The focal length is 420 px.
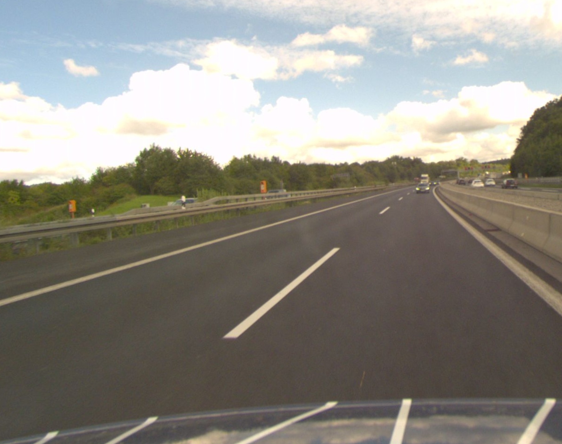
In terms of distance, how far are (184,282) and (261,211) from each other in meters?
20.0

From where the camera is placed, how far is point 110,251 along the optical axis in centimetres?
1357

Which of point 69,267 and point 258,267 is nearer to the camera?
point 258,267

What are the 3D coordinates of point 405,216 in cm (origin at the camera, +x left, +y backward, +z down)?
(-601, -1963, -18)

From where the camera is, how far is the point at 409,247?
34.3 feet

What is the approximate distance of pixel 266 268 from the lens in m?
9.17

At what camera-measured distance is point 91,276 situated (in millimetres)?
9857

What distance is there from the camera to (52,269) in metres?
11.3

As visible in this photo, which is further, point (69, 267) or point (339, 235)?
point (339, 235)

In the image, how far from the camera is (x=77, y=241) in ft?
49.5

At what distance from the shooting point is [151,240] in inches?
621

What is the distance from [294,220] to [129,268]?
1074 centimetres

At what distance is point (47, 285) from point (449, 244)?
8.41m

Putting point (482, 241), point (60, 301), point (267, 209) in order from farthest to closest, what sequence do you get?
point (267, 209)
point (482, 241)
point (60, 301)

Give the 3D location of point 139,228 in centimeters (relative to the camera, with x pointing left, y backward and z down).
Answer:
(467, -1758, 17)

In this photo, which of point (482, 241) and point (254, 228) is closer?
point (482, 241)

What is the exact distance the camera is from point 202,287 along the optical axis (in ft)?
26.5

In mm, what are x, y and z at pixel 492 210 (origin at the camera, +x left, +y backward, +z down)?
(-7795, -14261, -330)

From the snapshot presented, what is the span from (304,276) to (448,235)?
6.13m

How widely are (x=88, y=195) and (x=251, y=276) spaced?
83.8 meters

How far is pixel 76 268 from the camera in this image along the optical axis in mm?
11049

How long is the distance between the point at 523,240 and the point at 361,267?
425 centimetres

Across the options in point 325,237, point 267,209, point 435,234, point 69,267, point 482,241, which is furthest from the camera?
point 267,209
